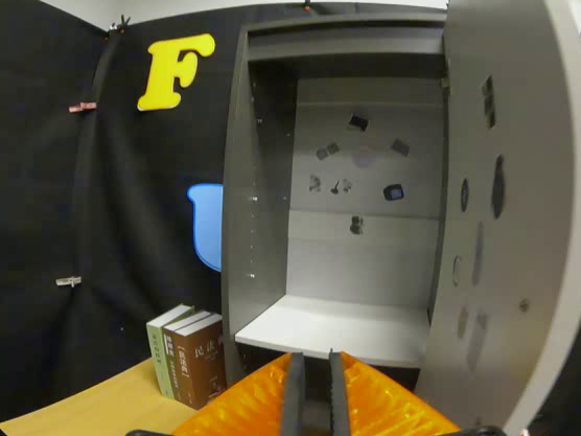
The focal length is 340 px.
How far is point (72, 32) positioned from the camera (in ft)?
2.638

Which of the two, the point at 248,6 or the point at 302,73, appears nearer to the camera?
the point at 302,73

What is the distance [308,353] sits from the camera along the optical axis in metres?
0.508

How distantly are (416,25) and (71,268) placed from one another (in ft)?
3.746

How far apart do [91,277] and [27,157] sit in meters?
0.475

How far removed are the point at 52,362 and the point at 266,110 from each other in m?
1.072

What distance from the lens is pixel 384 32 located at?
1.500 ft

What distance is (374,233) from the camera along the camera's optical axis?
2.428 ft

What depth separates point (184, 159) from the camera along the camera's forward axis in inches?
36.23

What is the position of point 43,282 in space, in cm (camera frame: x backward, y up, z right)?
(-81.0, -22.4, -74.1)

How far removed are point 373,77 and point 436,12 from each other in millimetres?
431

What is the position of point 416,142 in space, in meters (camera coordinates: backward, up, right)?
(-0.689, 0.187, 0.271)

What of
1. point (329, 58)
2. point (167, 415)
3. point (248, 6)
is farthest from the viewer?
point (248, 6)

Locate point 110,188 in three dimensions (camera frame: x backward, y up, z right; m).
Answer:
(-0.969, 0.100, -0.568)

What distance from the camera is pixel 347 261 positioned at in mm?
767

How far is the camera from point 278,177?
69.8cm

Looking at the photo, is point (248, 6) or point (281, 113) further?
point (248, 6)

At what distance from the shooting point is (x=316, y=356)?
50.5 centimetres

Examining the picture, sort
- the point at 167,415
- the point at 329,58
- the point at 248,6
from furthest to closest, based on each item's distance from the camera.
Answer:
1. the point at 248,6
2. the point at 167,415
3. the point at 329,58

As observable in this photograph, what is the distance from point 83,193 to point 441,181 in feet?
3.330

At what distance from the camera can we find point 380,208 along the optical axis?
28.87 inches

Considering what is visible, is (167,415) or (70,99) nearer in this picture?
(167,415)

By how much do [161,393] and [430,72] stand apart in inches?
40.63
